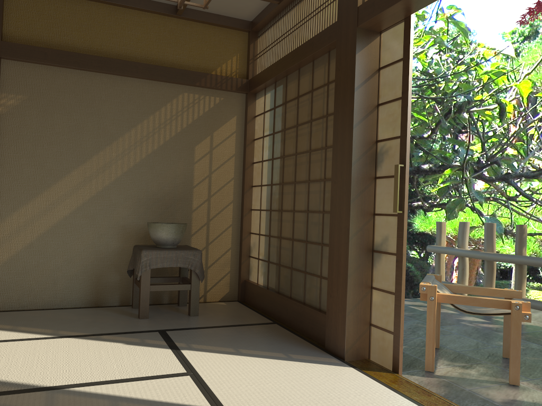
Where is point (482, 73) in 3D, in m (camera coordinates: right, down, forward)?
(3.77, -2.30, 8.36)

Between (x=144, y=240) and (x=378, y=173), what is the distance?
99.6 inches

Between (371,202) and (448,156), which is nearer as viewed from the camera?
(371,202)

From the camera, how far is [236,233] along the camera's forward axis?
198 inches

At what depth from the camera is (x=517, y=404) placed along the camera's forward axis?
2.75 meters

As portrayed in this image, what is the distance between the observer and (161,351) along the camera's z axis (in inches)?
124

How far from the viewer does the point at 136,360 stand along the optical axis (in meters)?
2.93

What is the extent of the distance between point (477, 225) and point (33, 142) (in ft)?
23.5

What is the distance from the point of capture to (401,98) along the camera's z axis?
9.81 ft

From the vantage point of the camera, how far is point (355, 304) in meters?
3.14

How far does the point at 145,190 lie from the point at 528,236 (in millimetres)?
6422

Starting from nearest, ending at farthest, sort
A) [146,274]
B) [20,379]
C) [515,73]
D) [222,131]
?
[20,379], [146,274], [222,131], [515,73]

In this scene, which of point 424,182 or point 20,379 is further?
point 424,182

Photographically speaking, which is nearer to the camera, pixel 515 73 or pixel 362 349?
pixel 362 349

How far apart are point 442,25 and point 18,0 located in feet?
23.9

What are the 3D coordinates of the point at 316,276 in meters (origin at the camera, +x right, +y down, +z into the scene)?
(0.36, 0.58, 3.67)

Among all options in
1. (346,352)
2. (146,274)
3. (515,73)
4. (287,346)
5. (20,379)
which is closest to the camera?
(20,379)

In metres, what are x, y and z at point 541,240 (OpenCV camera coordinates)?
(4.44, 0.62, 7.71)

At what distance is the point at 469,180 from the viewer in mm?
8416

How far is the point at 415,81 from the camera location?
8975 mm

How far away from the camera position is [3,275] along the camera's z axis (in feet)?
13.7

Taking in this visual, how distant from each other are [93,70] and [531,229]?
280 inches

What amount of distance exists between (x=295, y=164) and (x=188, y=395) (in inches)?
88.1
